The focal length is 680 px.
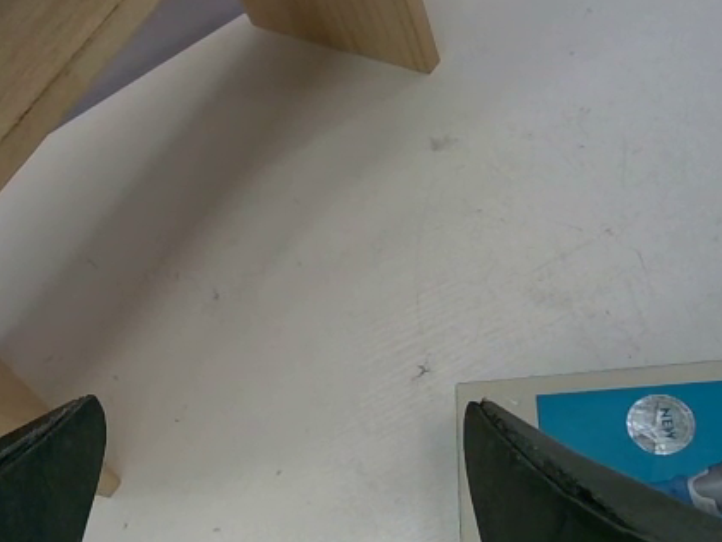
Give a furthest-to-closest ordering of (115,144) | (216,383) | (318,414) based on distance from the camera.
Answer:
(115,144), (216,383), (318,414)

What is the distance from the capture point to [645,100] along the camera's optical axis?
45.0 centimetres

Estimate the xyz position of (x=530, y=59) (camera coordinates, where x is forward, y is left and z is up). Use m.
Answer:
(0.497, -0.118, 0.147)

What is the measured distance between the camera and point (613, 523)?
0.081 metres

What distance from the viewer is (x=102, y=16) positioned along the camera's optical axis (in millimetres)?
310

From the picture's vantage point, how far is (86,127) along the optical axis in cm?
63.8

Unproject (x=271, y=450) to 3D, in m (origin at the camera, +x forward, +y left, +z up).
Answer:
(0.410, 0.056, -0.112)

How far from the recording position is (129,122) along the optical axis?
0.620 meters

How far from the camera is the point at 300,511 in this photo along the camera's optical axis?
384mm

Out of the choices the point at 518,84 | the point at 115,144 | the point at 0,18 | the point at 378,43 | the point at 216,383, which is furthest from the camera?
the point at 115,144

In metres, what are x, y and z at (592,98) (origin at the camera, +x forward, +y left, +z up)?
(0.464, -0.150, 0.111)

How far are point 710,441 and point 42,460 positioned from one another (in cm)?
29.2

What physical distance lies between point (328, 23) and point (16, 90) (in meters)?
0.295

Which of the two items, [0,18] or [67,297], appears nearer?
[0,18]

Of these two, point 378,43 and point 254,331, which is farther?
point 378,43

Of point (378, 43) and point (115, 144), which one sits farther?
point (115, 144)

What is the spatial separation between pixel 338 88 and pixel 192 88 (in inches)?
5.86

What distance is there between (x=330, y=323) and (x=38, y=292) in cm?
27.4

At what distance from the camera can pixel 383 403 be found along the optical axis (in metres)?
0.402

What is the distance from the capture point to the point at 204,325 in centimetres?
47.5

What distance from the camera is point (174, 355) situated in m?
0.471

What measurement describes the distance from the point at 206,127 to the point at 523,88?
0.260 metres

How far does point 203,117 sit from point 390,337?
283 millimetres
